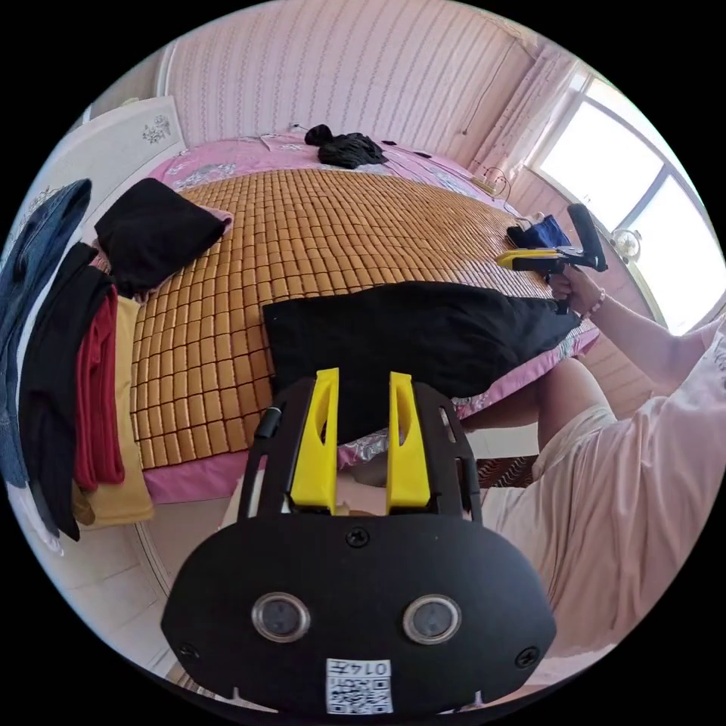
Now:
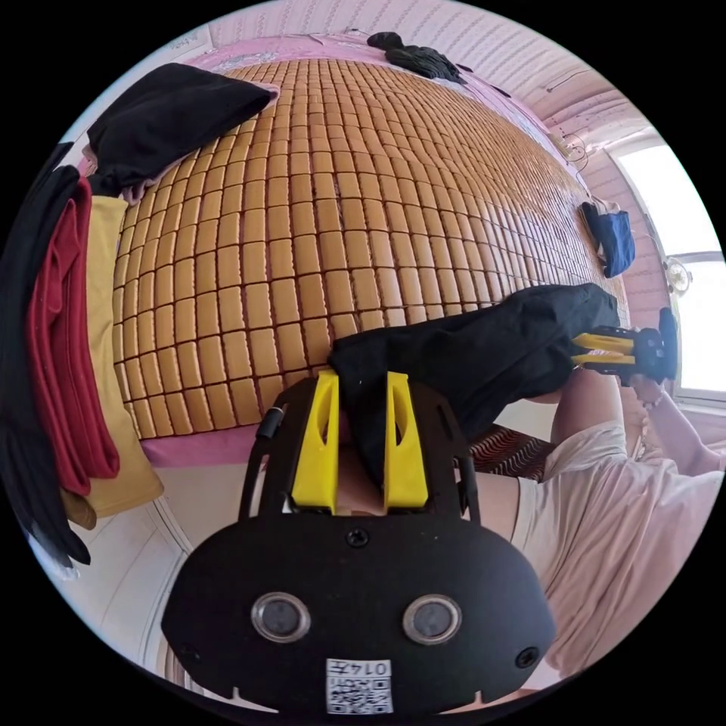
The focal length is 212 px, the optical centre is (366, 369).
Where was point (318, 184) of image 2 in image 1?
[261, 291]
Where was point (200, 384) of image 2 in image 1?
[188, 426]
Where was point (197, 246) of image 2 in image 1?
[187, 338]
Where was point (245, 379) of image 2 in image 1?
[218, 421]
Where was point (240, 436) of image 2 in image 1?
[215, 465]
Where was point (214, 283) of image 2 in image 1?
[199, 362]
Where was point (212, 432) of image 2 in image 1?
[195, 462]
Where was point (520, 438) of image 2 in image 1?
[505, 462]
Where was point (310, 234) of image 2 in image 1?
[257, 325]
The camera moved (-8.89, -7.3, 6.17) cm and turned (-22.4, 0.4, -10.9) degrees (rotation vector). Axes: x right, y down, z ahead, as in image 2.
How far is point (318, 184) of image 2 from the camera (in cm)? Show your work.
In image 1: (261, 291)
Lens distortion: too large to triangulate
Depth by eye ~ 18.3 cm
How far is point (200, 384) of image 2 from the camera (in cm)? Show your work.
In image 1: (188, 426)
Lens distortion: too large to triangulate
Depth by eye ~ 16.4 cm
